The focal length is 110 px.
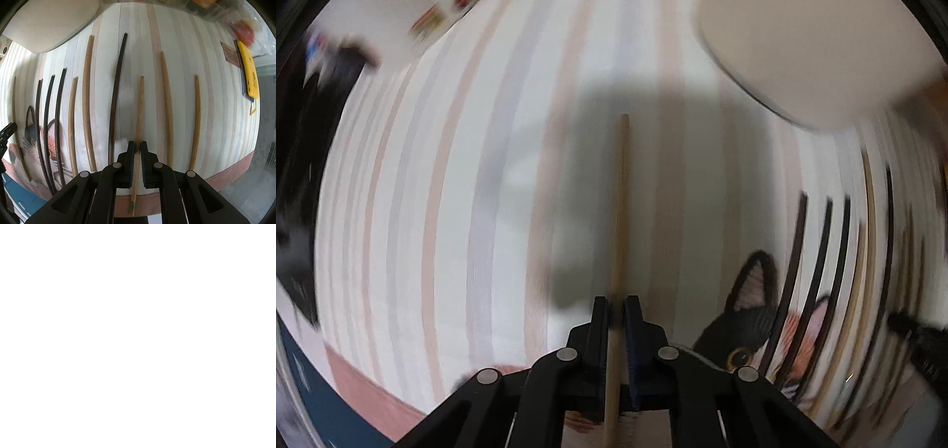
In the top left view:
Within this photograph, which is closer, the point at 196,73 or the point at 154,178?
the point at 154,178

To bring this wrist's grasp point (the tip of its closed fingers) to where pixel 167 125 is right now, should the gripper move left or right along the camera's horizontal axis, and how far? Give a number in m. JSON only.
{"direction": "right", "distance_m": 0.030}

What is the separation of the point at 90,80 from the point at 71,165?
0.353ft

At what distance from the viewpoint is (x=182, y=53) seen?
0.104 m

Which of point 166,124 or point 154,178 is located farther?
point 166,124

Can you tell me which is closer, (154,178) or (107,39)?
(154,178)

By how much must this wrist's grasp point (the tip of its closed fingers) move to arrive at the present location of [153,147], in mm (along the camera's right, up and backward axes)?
(16, 3, 13)

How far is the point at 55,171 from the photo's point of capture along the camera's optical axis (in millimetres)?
110

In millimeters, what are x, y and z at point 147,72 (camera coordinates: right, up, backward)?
(9, 47, -107)

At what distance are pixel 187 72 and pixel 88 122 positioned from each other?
0.412 ft

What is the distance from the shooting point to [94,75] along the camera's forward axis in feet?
0.333

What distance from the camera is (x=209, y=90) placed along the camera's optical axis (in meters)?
0.110

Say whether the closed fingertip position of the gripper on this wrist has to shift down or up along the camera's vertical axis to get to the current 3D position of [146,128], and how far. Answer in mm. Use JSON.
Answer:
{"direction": "up", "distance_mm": 24}

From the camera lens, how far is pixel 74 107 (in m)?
0.102

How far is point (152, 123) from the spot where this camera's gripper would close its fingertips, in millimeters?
36

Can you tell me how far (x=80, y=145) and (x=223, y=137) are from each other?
0.623 feet

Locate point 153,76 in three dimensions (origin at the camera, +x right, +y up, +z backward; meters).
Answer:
(0.016, 0.044, -0.109)

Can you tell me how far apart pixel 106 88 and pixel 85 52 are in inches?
2.31

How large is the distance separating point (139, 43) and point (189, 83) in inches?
2.98

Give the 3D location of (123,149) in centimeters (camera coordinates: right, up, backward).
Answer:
(-1.8, -3.7, -11.6)

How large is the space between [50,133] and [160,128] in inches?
5.34

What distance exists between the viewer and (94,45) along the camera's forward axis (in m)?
0.102

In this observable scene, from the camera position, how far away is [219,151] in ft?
0.395

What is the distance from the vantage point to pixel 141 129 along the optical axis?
11.3 cm

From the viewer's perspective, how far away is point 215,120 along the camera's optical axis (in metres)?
0.115
